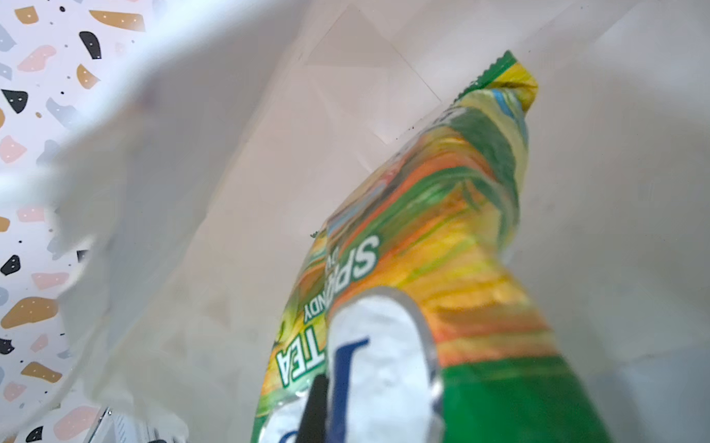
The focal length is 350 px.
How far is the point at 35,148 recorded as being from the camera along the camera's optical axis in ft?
1.29

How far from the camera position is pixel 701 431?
172 millimetres

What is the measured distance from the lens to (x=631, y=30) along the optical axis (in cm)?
23.7

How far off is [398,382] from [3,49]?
52.6 cm

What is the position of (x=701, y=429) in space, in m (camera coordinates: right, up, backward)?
(0.154, -0.086, -0.172)

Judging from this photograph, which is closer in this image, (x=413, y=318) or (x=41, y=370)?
(x=413, y=318)

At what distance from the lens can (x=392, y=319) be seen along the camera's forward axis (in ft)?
0.26

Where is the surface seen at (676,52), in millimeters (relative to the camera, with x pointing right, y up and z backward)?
(195, 97, -217)

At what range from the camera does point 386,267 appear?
8.7 centimetres

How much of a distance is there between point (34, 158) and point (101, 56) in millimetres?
143

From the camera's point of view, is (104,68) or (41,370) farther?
(41,370)

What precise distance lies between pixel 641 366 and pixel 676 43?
182mm

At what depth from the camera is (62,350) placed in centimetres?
49.4

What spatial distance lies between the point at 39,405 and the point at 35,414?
0.01m

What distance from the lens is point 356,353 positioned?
7.9cm

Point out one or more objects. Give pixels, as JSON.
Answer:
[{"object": "green-yellow packet", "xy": [434, 236]}, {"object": "white paper bag", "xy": [650, 156]}]

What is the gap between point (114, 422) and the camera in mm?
514
